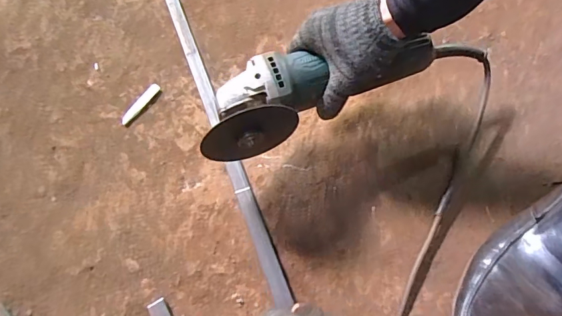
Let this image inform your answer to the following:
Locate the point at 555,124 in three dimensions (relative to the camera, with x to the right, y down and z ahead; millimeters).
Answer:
(320, -39, 507)

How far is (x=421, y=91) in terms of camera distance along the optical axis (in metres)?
0.546

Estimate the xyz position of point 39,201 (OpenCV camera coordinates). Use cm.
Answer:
(-29.3, 5.3, 52.9)

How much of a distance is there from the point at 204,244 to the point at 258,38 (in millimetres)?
296

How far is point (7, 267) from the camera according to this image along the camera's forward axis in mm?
498

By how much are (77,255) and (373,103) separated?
15.51 inches

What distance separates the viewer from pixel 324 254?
0.475 metres

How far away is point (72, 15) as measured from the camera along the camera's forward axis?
65.0cm

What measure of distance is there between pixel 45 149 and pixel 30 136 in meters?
0.032

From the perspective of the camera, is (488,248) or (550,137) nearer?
(488,248)

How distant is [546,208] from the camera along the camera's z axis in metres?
0.422

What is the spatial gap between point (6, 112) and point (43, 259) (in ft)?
0.737

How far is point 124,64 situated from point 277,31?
219 millimetres

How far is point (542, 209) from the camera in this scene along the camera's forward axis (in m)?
0.426

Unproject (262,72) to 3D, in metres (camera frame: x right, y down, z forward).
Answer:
(-0.019, -0.087, 0.439)

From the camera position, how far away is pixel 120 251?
1.621ft

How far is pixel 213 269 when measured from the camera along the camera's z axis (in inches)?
18.86

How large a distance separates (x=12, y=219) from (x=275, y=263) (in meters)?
0.323

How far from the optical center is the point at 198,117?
0.558 meters

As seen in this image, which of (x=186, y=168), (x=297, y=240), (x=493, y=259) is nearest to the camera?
(x=493, y=259)

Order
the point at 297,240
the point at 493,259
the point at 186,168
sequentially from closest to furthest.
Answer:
the point at 493,259 → the point at 297,240 → the point at 186,168

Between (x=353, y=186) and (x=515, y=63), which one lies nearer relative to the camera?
(x=353, y=186)

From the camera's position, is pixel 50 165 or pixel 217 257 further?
pixel 50 165
